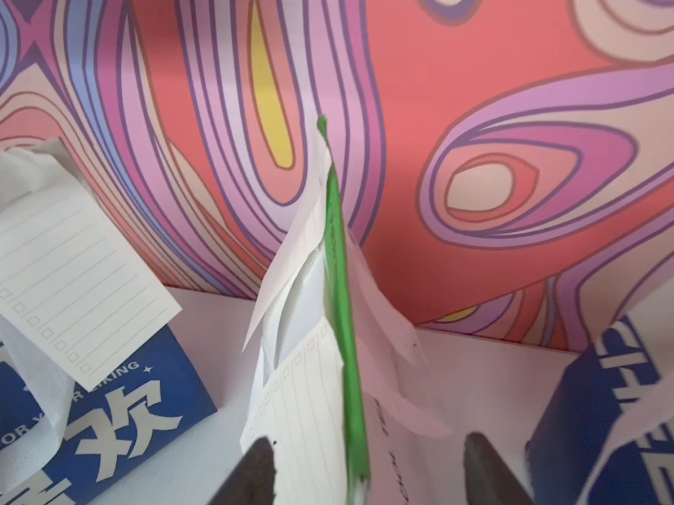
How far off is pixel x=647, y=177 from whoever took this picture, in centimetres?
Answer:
The depth is 29.8 cm.
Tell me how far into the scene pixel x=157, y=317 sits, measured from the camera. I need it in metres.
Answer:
It's roughly 0.281 m from the lens.
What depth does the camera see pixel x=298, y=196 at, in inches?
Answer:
It's roughly 16.3 in from the lens.
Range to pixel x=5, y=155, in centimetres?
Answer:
Pixel x=5, y=155 sits about 20.5 cm away.
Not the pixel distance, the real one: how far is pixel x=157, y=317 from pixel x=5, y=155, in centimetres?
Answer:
About 12.3 cm.
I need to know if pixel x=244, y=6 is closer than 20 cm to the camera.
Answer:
no
